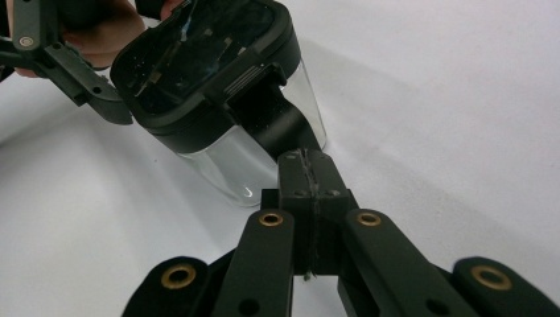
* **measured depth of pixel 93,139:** 26.1 cm
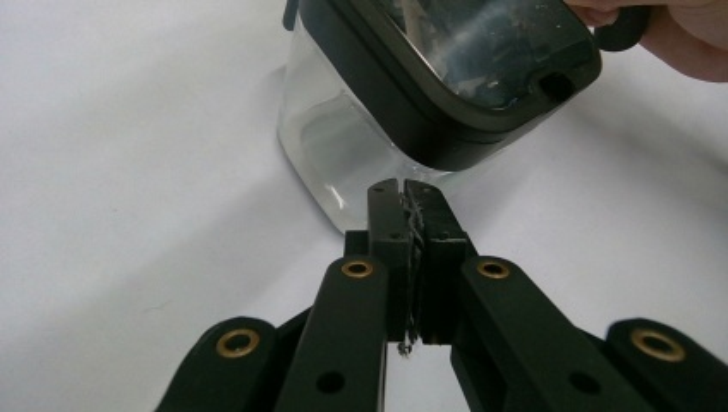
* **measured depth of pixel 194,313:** 12.4 cm
